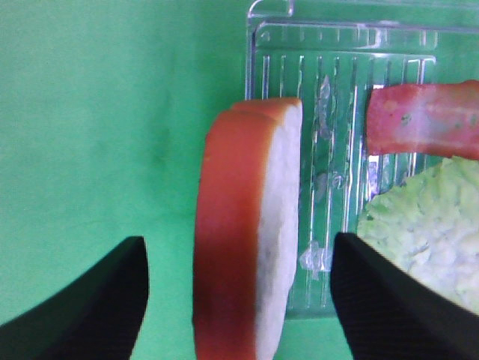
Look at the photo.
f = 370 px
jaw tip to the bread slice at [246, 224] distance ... 2.3 cm.
